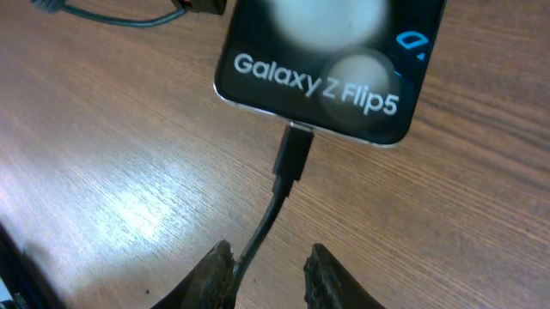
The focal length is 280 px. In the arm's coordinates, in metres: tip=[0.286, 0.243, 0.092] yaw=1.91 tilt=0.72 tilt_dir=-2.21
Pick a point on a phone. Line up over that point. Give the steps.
Phone: pixel (326, 60)
Going straight down, the gripper lands at: (340, 227)
Error right in the picture ≈ 0.020 m, after correcting for the viewing angle (in raw pixels, the point is left of the landing spot)
Error up in the picture ≈ 0.067 m
Picture right, in the arm's axes = (cos(yaw), sin(yaw)) = (cos(1.91), sin(1.91)) = (-0.333, 0.943)
Picture up, in the arm's axes = (-sin(yaw), cos(yaw)) = (-0.943, -0.333)
Move = error right · picture right + error up · picture up = 0.020 · (-0.333, 0.943) + 0.067 · (-0.943, -0.333) = (-0.070, -0.003) m
New position = tip + move = (0.286, 0.243) + (-0.070, -0.003) = (0.216, 0.240) m
Length of the move = √((-0.070)² + (-0.003)²) = 0.070 m
Lined up already (within 0.02 m)? 0.070 ≥ 0.02, so no
